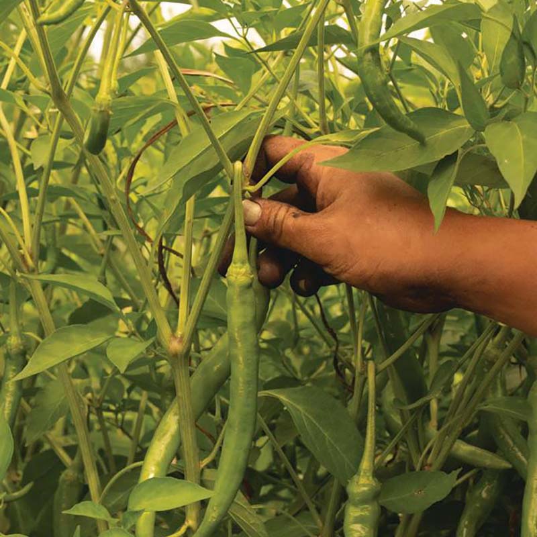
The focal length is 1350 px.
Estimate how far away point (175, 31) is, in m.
0.93
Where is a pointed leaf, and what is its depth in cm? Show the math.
Position in the image: (405, 147)
Edge pixels: (322, 164), (468, 125)
Span in pixels = sqrt((468 - 322)^2 + (164 - 125)^2) = 151 px
True span ≈ 9.0 cm
Distance from the camera = focal length * true span / span in pixels = 1350 * 9.0 / 151 = 80.5 cm
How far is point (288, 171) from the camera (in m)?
0.94
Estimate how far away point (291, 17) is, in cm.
97.1
